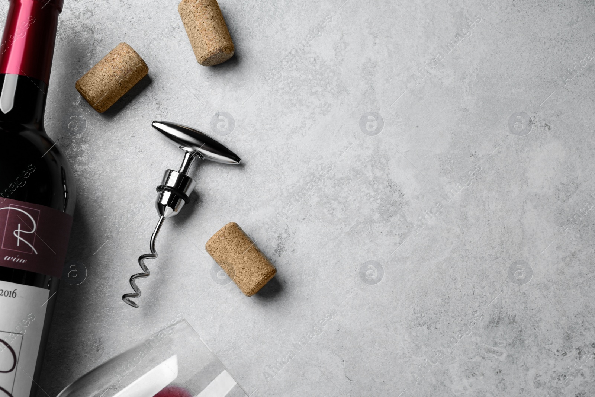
In the real world, how wide is the cork stopper near bottle at 112,77? Report lengths in mm. Tell me briefly. 24mm
How wide is the cork stopper at 240,259, so I know how far to open the claw? Report lengths in mm. Answer in a sentence. It measures about 23mm.
the chrome corkscrew shaft at 177,184 vs the cork stopper at 240,259, which is bigger irl
Answer in a sentence. The chrome corkscrew shaft is larger.
The cork stopper near bottle at 112,77 — how long is it? Report lengths in mm. Tell me briefly. Estimated 41mm.
